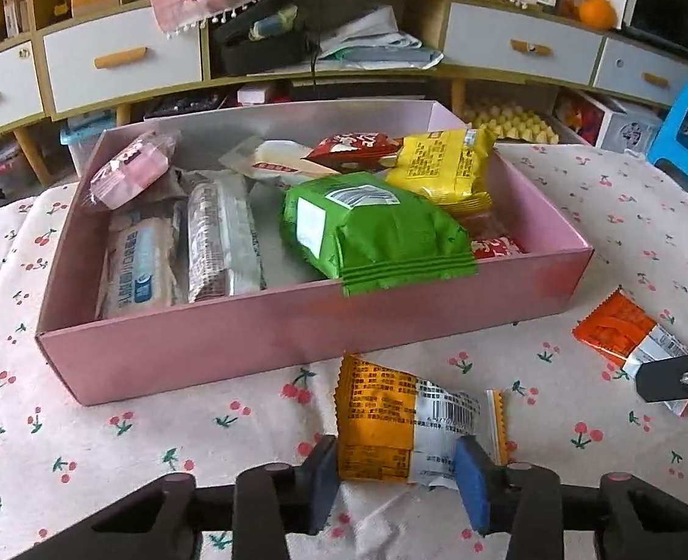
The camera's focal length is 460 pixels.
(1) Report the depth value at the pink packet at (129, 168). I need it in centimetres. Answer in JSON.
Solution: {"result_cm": 21}
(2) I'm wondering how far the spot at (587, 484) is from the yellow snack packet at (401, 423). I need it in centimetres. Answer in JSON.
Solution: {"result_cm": 9}
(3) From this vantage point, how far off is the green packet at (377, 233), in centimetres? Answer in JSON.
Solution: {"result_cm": 17}
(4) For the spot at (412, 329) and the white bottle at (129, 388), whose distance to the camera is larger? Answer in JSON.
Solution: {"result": null}
